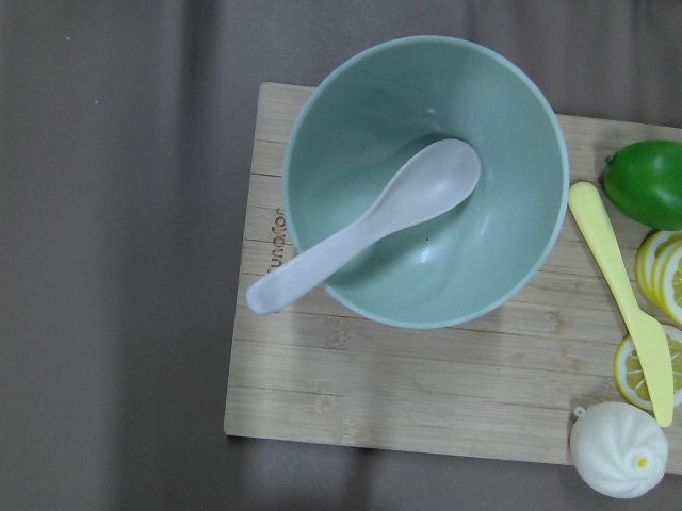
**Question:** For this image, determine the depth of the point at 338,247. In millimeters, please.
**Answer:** 232 millimeters

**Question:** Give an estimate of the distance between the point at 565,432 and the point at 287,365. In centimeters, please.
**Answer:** 19.5 centimeters

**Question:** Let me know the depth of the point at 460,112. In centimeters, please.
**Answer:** 26.4 centimeters

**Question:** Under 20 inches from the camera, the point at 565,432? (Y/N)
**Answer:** Y

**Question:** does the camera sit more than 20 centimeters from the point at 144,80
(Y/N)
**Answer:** Y

